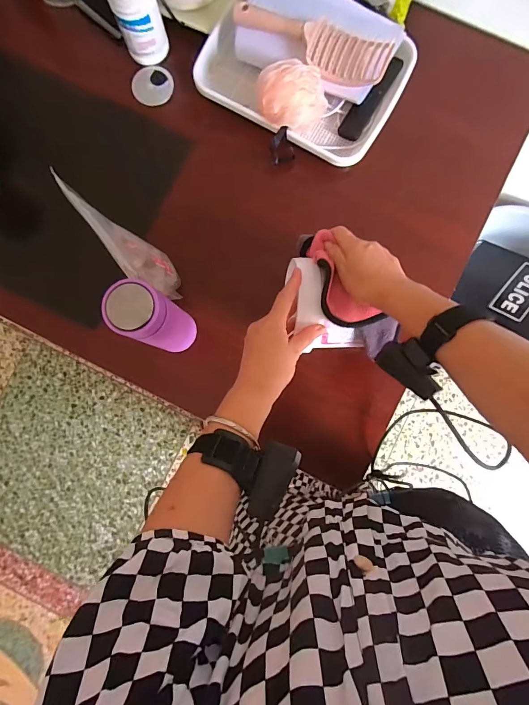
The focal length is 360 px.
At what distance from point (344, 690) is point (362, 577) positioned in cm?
8.4

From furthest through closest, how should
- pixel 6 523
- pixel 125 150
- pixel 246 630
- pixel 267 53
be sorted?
pixel 6 523 > pixel 125 150 > pixel 267 53 > pixel 246 630

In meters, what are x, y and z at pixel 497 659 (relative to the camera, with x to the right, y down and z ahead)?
(0.117, 0.154, 0.178)

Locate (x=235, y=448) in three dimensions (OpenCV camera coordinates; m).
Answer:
(-0.027, 0.089, 0.330)

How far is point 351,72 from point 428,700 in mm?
672

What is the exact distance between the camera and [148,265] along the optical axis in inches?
18.94

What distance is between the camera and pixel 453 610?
211 millimetres

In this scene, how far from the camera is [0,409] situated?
4.306 ft

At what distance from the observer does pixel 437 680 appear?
17.7cm

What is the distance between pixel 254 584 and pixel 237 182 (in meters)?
0.554

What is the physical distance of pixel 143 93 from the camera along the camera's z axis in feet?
1.952

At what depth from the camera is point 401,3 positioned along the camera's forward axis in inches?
22.40

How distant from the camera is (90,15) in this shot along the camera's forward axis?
1.986 feet

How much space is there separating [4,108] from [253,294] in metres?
0.594

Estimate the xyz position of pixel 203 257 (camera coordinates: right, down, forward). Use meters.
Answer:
(-0.102, -0.159, 0.596)

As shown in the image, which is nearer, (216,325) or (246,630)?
(246,630)

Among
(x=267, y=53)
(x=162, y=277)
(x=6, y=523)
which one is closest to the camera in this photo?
(x=162, y=277)

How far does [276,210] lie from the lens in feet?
1.981

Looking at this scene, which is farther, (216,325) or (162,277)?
(216,325)

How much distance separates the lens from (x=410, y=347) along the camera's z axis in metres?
0.358

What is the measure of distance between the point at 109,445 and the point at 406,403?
1106mm

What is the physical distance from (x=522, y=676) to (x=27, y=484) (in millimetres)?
1546

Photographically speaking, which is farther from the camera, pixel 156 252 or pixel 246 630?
pixel 156 252
